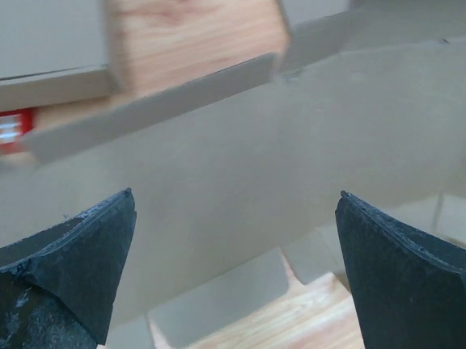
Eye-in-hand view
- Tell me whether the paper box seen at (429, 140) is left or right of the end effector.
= right
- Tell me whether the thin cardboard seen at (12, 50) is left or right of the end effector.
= left
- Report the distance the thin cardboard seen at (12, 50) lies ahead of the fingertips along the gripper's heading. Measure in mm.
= 237
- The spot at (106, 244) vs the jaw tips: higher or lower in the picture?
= lower
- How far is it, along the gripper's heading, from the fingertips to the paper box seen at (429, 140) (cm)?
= 17.2
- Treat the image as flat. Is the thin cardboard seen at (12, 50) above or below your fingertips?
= above
